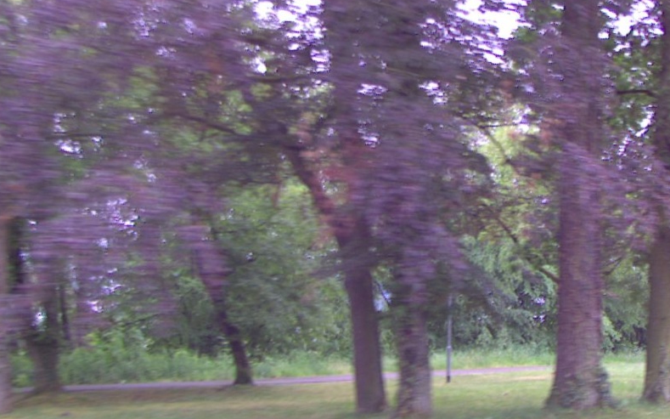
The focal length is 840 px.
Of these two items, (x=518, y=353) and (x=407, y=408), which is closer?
(x=407, y=408)

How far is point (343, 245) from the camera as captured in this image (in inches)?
517

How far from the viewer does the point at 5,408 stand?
46.5 feet

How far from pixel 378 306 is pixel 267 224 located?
583 cm

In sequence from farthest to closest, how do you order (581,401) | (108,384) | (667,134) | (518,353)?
1. (518,353)
2. (108,384)
3. (667,134)
4. (581,401)

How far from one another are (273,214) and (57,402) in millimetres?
6011

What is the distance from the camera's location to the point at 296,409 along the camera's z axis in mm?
15427

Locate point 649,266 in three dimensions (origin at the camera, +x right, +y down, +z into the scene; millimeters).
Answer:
(5402, 922, 14120)

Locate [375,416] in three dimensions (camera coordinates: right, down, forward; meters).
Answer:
(0.65, 3.13, 13.01)

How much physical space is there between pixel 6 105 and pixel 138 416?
7605 mm

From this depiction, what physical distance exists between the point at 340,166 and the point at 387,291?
4.30 metres

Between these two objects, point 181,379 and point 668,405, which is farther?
point 181,379

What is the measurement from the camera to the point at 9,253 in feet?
59.8

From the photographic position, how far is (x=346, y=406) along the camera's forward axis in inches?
614

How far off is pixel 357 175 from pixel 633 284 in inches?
331

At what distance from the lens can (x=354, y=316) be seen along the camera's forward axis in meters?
13.9

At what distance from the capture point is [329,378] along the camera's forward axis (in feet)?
77.7

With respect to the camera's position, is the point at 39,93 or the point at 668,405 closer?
the point at 39,93

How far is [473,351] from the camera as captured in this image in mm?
30937

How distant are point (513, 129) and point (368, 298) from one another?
21.8ft

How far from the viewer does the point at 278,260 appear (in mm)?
20933

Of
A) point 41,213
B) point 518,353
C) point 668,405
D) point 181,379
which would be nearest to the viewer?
point 41,213

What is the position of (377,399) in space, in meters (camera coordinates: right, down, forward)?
(0.72, 3.05, 13.82)
